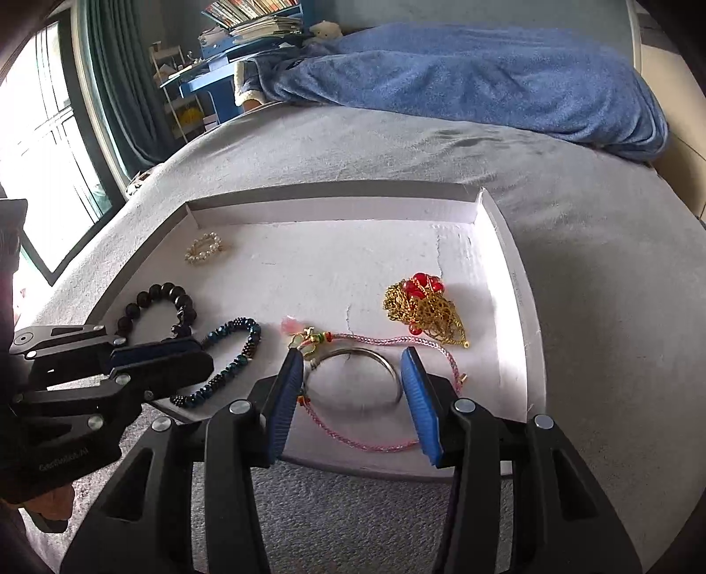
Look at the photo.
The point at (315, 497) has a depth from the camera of 9.3 cm.
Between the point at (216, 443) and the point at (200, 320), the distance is 13.4 cm.
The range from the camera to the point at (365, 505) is 8.9 cm.
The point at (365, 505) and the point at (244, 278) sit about 16.9 cm from each other.
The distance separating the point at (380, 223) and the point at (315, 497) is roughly 19.3 cm.
